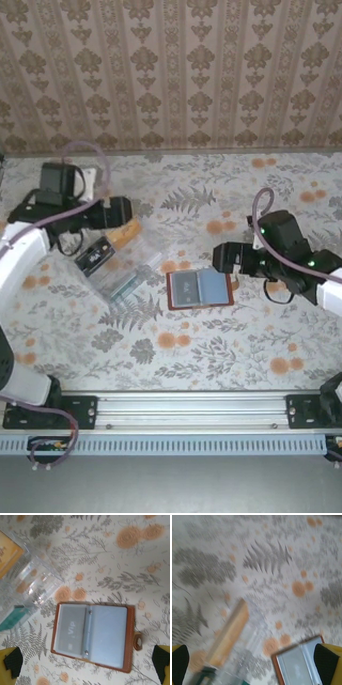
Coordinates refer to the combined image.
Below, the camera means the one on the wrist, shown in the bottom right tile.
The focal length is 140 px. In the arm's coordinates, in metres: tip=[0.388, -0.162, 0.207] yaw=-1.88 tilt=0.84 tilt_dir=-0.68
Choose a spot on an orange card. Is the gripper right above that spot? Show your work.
Orange card: at (228, 635)
Going straight down, the gripper lands at: (224, 648)
Gap right in the picture ≈ 0.005 m
Gap up in the picture ≈ 0.015 m
Picture right, in the arm's axes = (cos(yaw), sin(yaw)) = (cos(-1.88), sin(-1.88)) = (-0.304, -0.953)
Picture up, in the arm's axes = (-sin(yaw), cos(yaw)) = (0.953, -0.304)
Move = gap right × picture right + gap up × picture up = 0.005 × (-0.304, -0.953) + 0.015 × (0.953, -0.304) = (0.013, -0.009) m
New position = tip + move = (0.388, -0.162) + (0.013, -0.009) = (0.401, -0.171) m
Length of the move = √(0.013² + (-0.009)²) = 0.016 m
Lined up (within 0.02 m)? 0.016 < 0.02, so yes
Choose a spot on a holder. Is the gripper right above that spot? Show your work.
Holder: at (298, 663)
Going straight down, the gripper lands at: (224, 648)
Gap right in the picture ≈ 0.188 m
Gap up in the picture ≈ -0.039 m
Picture right, in the arm's axes = (cos(yaw), sin(yaw)) = (cos(-1.88), sin(-1.88)) = (-0.304, -0.953)
Picture up, in the arm's axes = (-sin(yaw), cos(yaw)) = (0.953, -0.304)
Move = gap right × picture right + gap up × picture up = 0.188 × (-0.304, -0.953) + (-0.039) × (0.953, -0.304) = (-0.094, -0.167) m
New position = tip + move = (0.388, -0.162) + (-0.094, -0.167) = (0.294, -0.329) m
Length of the move = √((-0.094)² + (-0.167)²) = 0.192 m
Lined up (within 0.02 m)? 0.192 ≥ 0.02, so no
